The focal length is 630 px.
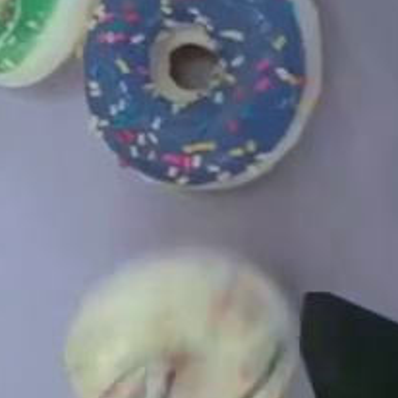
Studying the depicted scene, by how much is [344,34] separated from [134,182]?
5.6 centimetres

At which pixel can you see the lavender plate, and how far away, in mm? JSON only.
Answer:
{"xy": [373, 244], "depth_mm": 125}

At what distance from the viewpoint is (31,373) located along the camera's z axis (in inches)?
6.73

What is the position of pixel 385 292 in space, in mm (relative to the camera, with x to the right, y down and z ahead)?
(34, 18, 125)

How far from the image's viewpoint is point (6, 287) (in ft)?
0.55

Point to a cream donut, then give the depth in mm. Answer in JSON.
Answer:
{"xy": [180, 347], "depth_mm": 131}

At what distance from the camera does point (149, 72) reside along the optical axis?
4.97 inches

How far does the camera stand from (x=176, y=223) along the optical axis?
0.474ft

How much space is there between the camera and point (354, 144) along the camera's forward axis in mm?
121

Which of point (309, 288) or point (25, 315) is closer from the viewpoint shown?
point (309, 288)

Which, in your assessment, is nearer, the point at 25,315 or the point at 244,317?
the point at 244,317

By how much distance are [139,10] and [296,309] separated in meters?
0.07

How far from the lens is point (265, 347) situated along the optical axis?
5.23 inches

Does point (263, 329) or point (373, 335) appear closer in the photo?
point (373, 335)

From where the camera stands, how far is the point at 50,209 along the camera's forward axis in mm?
158

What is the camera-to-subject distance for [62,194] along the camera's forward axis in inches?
6.11

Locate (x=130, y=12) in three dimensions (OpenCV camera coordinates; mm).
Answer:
(-14, -37, 124)

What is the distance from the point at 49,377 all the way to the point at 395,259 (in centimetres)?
9.8

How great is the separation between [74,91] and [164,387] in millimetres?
70
